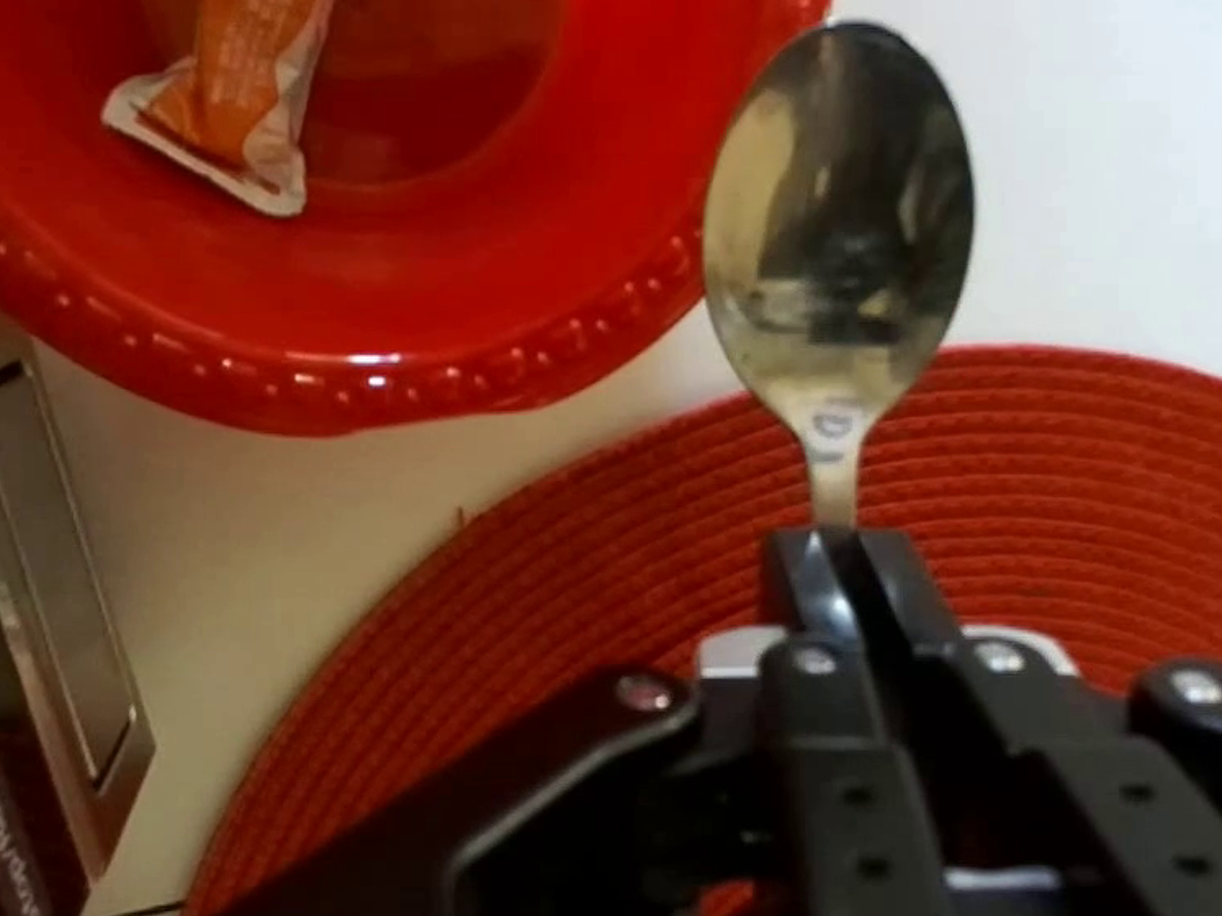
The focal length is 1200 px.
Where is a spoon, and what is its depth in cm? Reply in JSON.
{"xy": [840, 216], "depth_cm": 16.5}
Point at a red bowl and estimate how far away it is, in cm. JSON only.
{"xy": [491, 242], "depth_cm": 21.6}
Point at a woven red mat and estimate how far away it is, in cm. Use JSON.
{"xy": [1211, 571], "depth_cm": 27.8}
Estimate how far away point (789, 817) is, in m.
0.095
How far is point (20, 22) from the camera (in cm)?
18.7
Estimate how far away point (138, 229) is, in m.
0.191
